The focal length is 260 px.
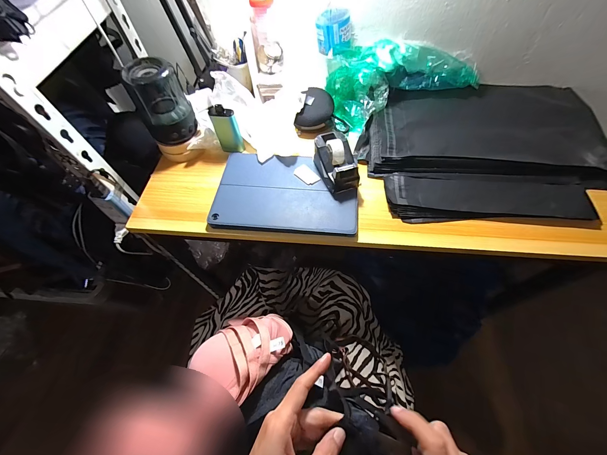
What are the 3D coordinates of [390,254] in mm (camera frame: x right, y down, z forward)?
(260, 79, 765)

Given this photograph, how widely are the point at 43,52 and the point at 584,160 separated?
2.725ft

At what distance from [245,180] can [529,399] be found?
109.3 centimetres

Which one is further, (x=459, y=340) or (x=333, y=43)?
(x=459, y=340)

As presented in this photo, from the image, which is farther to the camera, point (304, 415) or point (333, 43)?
point (333, 43)

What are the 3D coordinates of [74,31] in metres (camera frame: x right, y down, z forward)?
(-0.327, -0.280, 0.367)

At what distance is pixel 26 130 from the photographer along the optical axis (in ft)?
1.071

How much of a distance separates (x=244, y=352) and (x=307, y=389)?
0.119 m

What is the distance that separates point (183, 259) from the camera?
63.4 centimetres

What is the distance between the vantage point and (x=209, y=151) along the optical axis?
0.513m

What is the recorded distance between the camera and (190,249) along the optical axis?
54.4 cm

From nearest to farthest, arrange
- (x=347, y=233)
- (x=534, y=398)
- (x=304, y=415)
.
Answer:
(x=304, y=415) < (x=347, y=233) < (x=534, y=398)

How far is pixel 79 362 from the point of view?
36.60 inches

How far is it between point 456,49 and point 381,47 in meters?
0.154

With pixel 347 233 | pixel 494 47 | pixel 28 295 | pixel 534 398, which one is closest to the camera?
pixel 347 233

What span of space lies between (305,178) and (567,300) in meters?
1.079

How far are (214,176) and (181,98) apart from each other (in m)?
0.140

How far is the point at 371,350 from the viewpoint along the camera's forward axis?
0.460m

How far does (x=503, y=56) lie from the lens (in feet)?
1.676

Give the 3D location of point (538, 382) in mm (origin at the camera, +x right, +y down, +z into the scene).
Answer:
(755, 499, 824)

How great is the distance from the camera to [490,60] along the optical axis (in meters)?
0.517

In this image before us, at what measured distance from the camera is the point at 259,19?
18.29 inches

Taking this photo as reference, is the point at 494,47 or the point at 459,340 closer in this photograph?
the point at 494,47
